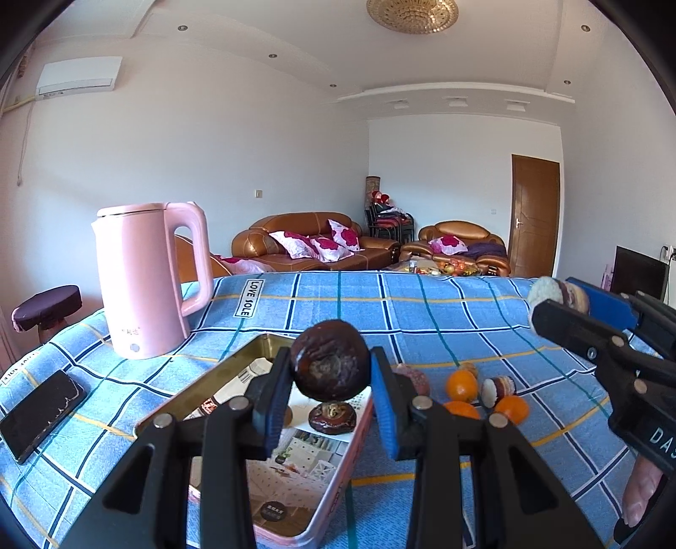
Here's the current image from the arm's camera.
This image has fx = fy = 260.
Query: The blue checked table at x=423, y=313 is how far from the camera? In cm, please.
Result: 41.2 cm
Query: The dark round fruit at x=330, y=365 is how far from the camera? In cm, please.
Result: 10.4 cm
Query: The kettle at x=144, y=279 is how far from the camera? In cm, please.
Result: 28.3 cm
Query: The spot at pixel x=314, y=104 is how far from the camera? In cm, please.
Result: 300.7 cm
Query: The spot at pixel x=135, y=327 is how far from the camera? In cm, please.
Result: 27.9 cm
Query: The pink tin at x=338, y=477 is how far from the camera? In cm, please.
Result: 12.4 cm
